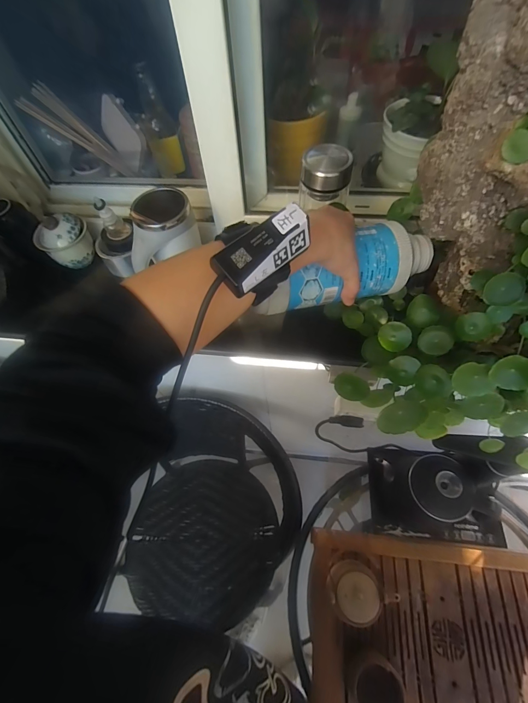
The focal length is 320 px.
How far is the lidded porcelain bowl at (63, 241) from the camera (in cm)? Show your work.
Edges: (32, 241), (93, 241)
Real size ≈ 10.9 cm
Size in the image = 93 - 32 = 61 px
Depth = focal length · real size / size in the image = 320 · 10.9 / 61 = 57.2 cm
